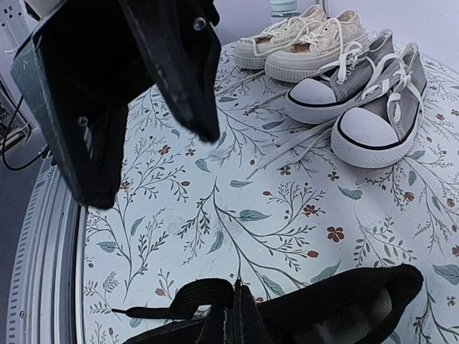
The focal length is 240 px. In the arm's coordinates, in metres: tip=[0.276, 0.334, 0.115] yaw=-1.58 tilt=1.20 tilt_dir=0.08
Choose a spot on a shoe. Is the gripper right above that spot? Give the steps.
Shoe: at (252, 50)
Spot straight below the gripper: (264, 323)
Error right in the picture ≈ 0.032 m (as if seen from straight overhead; perspective puts the point's pixel left of the landing spot)
Error up in the picture ≈ 0.410 m
Picture right, in the arm's axes = (cos(yaw), sin(yaw)) = (cos(-1.58), sin(-1.58)) = (-0.009, -1.000)
Picture up, in the arm's axes = (-sin(yaw), cos(yaw)) = (1.000, -0.009)
Move = error right × picture right + error up × picture up = 0.032 × (-0.009, -1.000) + 0.410 × (1.000, -0.009) = (0.410, -0.036) m
Goal = tip + move = (0.276, 0.334) + (0.410, -0.036) = (0.686, 0.298) m
Distance to move = √(0.410² + (-0.036)²) = 0.412 m
Lined up (within 0.02 m)? 0.412 ≥ 0.02, so no
